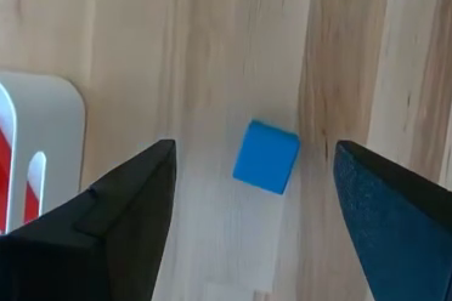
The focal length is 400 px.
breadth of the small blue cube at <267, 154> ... 1.1 inches.
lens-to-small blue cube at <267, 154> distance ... 8.5 inches.
